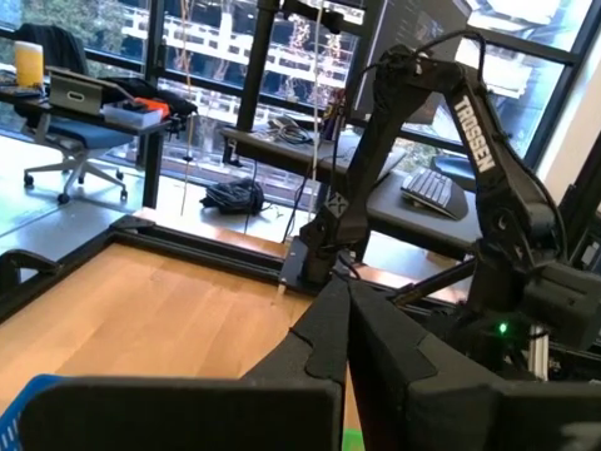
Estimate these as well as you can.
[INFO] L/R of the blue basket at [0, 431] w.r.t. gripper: left
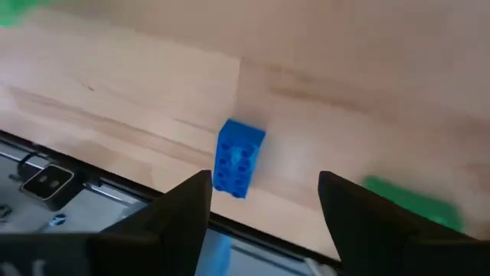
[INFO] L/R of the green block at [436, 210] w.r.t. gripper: right
